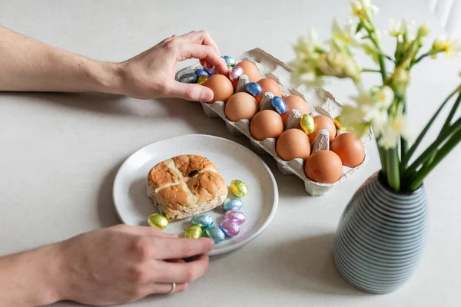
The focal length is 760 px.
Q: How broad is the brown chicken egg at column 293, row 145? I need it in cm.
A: Just about 4.4 centimetres.
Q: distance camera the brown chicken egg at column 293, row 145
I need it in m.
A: The camera is 0.965 metres from the brown chicken egg at column 293, row 145.
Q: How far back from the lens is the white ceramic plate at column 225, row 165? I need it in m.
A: Depth: 1.001 metres.
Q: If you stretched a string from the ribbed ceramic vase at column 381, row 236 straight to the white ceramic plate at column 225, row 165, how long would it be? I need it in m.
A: It's about 0.274 metres.
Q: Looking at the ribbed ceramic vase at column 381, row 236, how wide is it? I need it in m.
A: I'd estimate 0.107 metres.
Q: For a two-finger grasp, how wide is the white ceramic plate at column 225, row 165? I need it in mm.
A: It's about 208 millimetres across.
